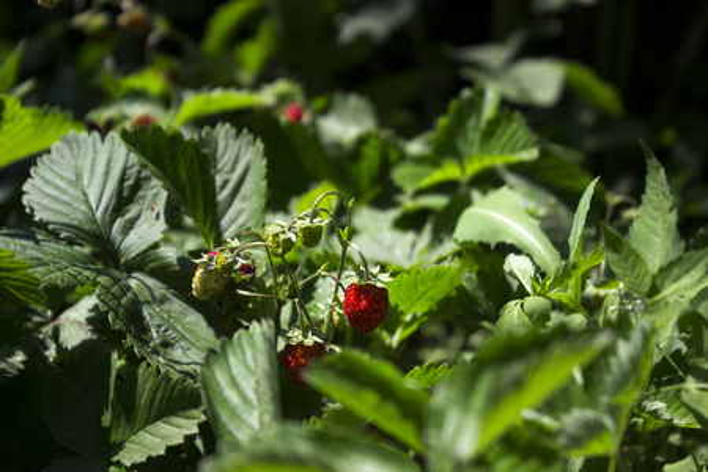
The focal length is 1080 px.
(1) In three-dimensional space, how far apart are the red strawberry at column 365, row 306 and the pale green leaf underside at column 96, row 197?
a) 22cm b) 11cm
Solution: b
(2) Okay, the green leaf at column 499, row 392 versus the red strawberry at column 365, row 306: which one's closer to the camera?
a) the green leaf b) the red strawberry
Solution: a
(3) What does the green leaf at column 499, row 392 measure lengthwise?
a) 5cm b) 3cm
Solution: a
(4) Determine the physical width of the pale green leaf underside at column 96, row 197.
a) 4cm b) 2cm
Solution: a
